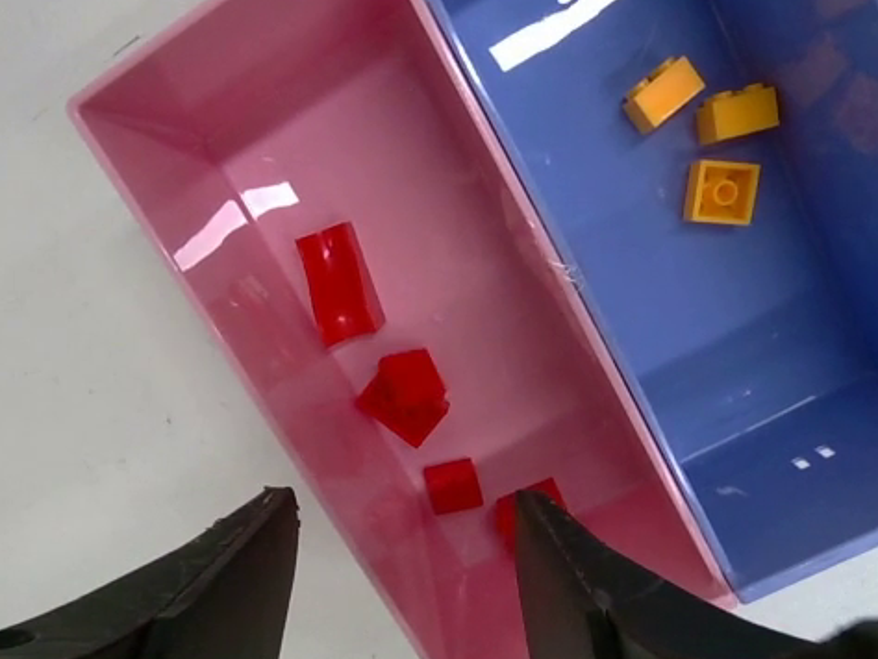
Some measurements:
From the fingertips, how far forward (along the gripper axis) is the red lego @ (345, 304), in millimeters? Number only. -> 79
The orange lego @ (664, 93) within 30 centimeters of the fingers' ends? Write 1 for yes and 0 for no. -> 1
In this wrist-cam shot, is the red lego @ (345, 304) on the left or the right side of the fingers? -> left
